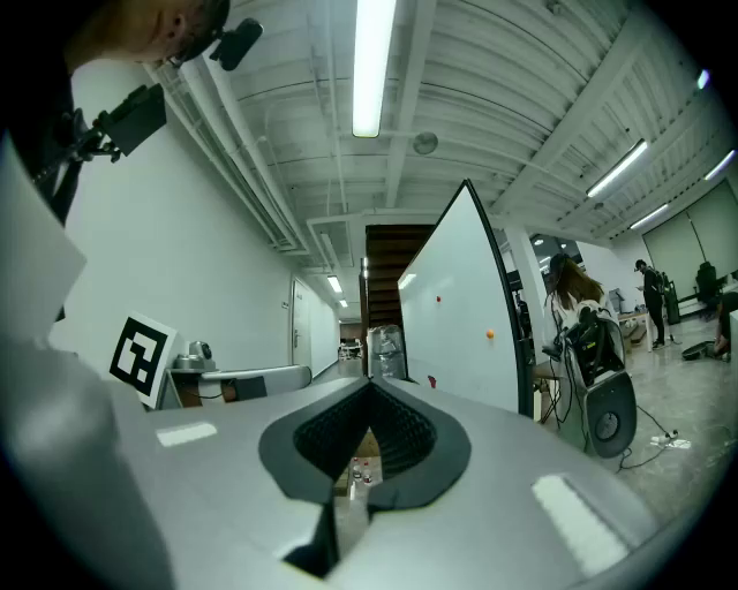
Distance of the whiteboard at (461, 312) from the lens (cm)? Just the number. 66
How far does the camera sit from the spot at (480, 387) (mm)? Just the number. 526
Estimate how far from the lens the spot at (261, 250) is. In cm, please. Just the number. 200
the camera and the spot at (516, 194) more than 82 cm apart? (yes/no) yes
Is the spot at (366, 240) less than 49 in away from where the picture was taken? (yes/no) no
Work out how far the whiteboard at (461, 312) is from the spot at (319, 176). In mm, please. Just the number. 1873
